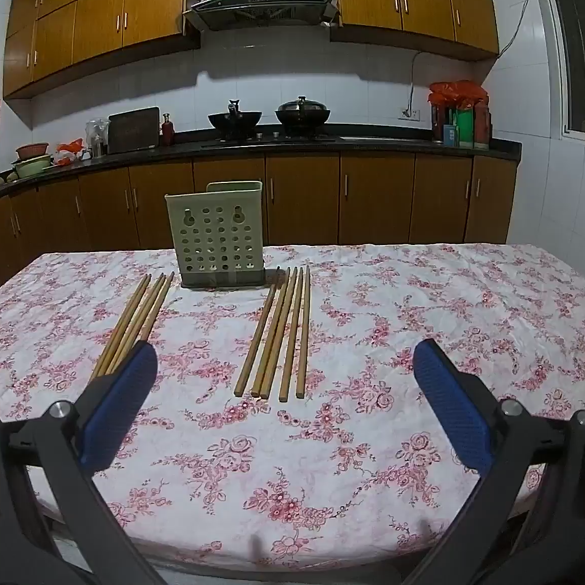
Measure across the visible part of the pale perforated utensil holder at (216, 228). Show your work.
Real span ≈ 13.0 cm
Edge pixels: (172, 236), (262, 232)
Span in the image = √((262 - 172)² + (236 - 232)²) = 90 px
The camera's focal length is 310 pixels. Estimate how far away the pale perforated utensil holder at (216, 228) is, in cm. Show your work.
Distance from the camera = focal length · real span / span in the image = 310 · 13.0 / 90 = 44.8 cm
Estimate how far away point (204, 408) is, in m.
0.250
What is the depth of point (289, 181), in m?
1.560
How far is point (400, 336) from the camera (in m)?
0.337
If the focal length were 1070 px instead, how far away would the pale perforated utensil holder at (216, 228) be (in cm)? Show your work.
Distance from the camera = focal length · real span / span in the image = 1070 · 13.0 / 90 = 154.6 cm
